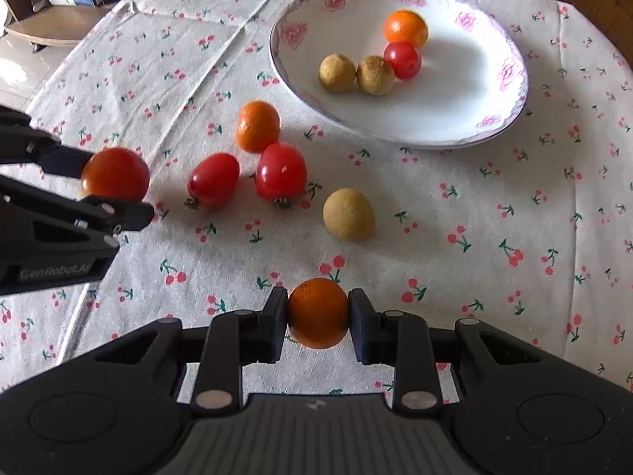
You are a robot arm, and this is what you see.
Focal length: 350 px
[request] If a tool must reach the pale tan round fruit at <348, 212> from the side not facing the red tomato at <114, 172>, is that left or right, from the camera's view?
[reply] Right
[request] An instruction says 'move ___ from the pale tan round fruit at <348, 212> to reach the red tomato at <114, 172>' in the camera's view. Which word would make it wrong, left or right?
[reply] Right
